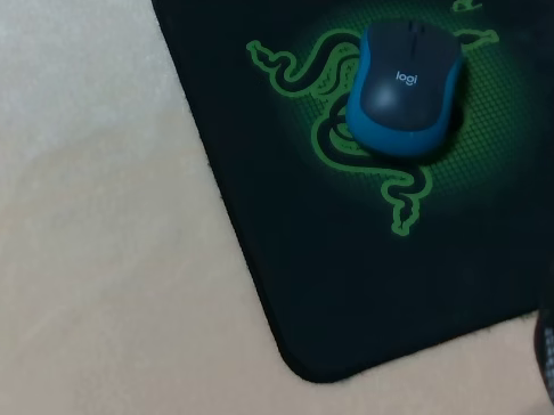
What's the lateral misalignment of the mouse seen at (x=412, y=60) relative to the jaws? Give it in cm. right 10.0 cm
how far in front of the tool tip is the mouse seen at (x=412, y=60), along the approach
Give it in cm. approximately 26.2 cm
